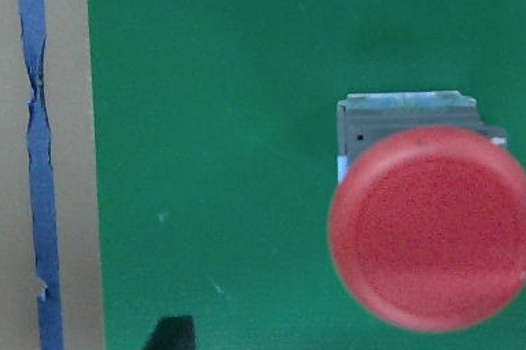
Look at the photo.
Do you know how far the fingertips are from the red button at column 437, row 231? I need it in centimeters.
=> 3.9 cm.
